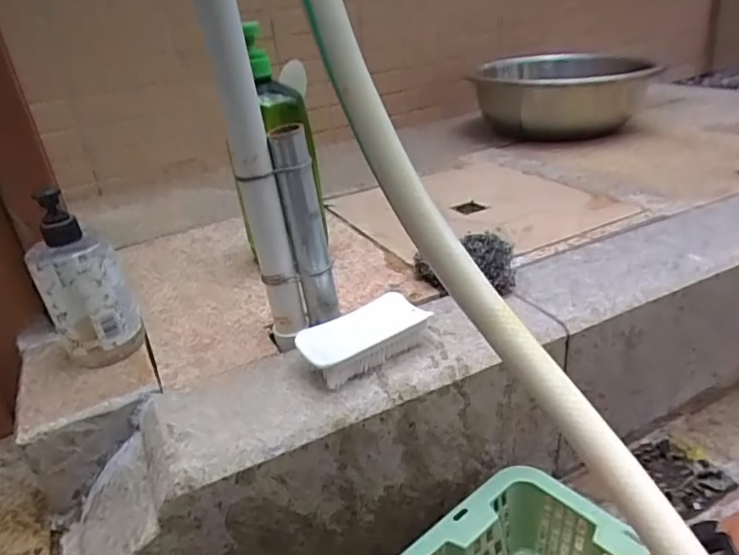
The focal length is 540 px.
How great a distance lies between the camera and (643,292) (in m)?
0.554

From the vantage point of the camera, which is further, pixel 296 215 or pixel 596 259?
pixel 596 259

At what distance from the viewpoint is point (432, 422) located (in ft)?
1.555

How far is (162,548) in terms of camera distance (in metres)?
0.392

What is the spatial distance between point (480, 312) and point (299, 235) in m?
0.278

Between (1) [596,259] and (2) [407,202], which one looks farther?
(1) [596,259]

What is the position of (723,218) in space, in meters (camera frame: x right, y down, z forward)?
(0.444, -0.074, 0.682)

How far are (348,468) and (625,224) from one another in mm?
472

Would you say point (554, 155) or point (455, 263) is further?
point (554, 155)

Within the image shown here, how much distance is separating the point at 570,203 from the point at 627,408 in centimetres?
29.6

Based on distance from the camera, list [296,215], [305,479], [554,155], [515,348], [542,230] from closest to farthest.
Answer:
[515,348], [305,479], [296,215], [542,230], [554,155]

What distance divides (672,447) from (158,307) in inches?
24.12

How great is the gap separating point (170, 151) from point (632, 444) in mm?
883

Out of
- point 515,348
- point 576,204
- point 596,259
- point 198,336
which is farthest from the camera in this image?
point 576,204

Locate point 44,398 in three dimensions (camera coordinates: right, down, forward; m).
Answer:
(-0.288, 0.107, 0.481)

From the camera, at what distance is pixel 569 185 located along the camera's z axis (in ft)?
2.682

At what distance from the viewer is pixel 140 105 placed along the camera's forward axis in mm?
941

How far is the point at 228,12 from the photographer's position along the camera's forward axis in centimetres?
39.4

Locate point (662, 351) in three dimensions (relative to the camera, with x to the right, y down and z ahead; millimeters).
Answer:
(320, 81, 593)

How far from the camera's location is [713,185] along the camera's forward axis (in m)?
0.776

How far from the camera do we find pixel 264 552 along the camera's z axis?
17.26 inches

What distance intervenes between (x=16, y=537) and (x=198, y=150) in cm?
71.1

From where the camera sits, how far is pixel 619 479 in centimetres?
21.1
